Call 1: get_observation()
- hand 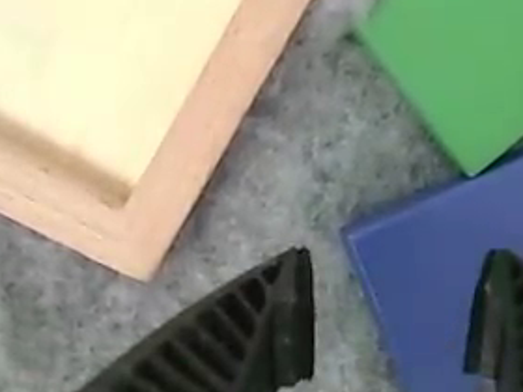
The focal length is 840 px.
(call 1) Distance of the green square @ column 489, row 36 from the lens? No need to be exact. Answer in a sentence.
The green square @ column 489, row 36 is at a depth of 15 centimeters.
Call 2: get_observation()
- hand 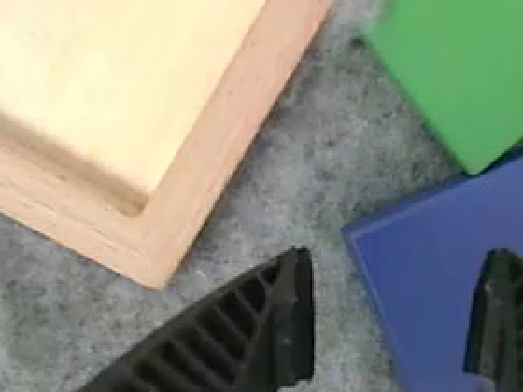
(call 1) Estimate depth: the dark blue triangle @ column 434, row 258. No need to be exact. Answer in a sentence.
The camera is separated from the dark blue triangle @ column 434, row 258 by 15 centimeters.
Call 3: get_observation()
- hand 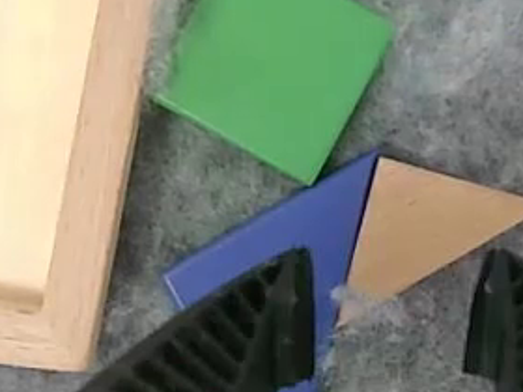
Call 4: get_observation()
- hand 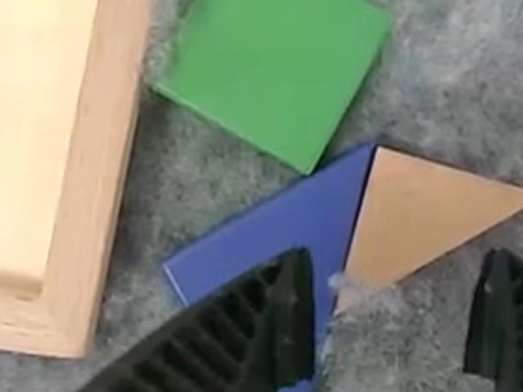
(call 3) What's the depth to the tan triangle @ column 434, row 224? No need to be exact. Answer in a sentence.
The tan triangle @ column 434, row 224 has a depth from the camera of 16 centimeters.
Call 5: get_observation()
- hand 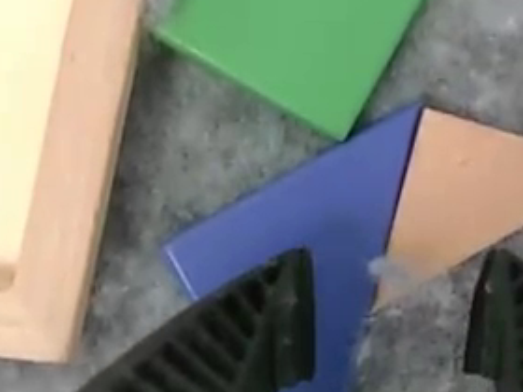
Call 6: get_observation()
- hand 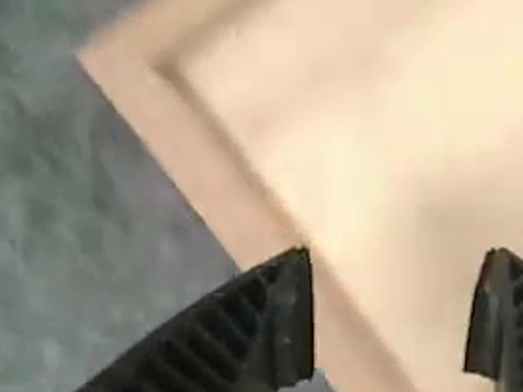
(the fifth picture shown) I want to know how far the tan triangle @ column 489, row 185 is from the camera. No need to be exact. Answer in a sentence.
Relative to the camera, the tan triangle @ column 489, row 185 sits at a depth of 14 centimeters.
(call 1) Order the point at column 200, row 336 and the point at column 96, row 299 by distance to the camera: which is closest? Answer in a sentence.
Out of the point at column 200, row 336 and the point at column 96, row 299, closest to the camera is the point at column 200, row 336.
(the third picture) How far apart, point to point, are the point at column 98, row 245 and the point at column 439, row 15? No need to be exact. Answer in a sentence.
Measured in 3D, the distance from the point at column 98, row 245 to the point at column 439, row 15 is 8 centimeters.
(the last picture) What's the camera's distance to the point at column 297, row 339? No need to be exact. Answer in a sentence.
The camera sees the point at column 297, row 339 at a depth of 12 centimeters.
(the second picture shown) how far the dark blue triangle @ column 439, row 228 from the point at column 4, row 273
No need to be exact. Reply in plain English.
Straight-line distance, the dark blue triangle @ column 439, row 228 to the point at column 4, row 273: 8 centimeters.
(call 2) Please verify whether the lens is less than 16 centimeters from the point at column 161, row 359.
yes
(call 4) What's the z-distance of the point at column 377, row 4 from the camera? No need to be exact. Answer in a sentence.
Measured from the camera, the point at column 377, row 4 is 17 centimeters away.
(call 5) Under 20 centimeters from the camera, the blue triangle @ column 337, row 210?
yes
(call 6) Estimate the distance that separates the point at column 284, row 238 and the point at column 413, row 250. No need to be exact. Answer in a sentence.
Measured point to point, the point at column 284, row 238 and the point at column 413, row 250 are 3 centimeters apart.
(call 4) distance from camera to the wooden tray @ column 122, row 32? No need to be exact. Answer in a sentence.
Looking through the camera, the wooden tray @ column 122, row 32 is about 16 centimeters away.
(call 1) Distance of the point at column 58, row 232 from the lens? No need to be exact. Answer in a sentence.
Seen from the camera, the point at column 58, row 232 lies at a depth of 15 centimeters.
